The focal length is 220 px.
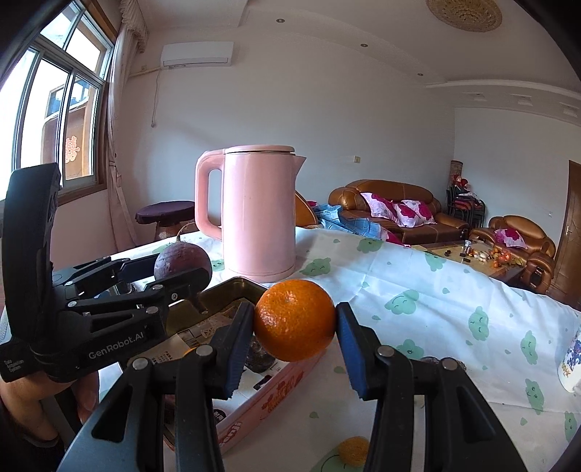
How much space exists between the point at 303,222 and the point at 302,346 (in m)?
1.239

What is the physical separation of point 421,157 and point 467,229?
1.424 meters

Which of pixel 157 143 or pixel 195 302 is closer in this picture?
pixel 195 302

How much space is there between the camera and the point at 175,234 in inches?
71.76

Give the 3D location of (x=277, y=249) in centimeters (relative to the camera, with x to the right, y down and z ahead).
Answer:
(-2.7, -0.1, 37.6)

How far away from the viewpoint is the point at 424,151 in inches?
121.62

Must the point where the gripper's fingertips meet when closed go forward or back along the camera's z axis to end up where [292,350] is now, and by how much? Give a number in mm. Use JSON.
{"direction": "back", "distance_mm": 29}

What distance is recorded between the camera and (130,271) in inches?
5.96

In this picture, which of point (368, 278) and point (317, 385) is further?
point (368, 278)

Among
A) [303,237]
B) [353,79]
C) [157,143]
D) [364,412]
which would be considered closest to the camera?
[364,412]

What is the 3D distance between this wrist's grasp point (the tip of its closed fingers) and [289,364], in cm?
6.9

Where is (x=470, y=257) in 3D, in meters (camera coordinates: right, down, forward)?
(1.426, 0.061, 1.383)

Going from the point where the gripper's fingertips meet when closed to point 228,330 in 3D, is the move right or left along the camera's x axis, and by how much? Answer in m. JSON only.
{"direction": "left", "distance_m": 0.029}

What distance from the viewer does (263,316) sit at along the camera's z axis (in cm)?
10.8

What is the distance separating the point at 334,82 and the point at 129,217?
114.55 inches

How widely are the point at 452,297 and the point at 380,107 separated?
3288mm

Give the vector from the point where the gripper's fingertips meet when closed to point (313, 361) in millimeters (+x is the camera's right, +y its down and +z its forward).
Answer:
(20, 79, 81)

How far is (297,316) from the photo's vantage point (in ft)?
0.340

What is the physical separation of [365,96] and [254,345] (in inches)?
131.40

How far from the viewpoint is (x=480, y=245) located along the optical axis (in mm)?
1640

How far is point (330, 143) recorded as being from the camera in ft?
8.369

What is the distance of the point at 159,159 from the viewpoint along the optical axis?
6.352ft

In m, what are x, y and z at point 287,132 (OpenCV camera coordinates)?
(-0.064, -1.362, 2.336)

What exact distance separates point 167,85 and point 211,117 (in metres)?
0.702

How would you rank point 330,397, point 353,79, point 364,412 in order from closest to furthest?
1. point 364,412
2. point 330,397
3. point 353,79

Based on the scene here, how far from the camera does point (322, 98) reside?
2.299 metres
